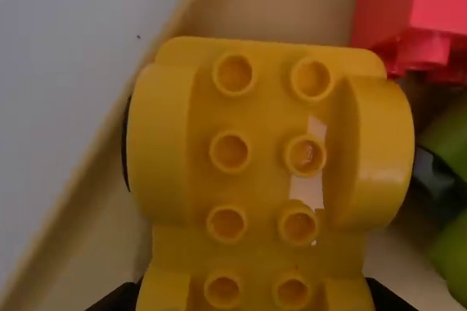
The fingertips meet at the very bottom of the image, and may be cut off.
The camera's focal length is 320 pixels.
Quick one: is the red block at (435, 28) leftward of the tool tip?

nope

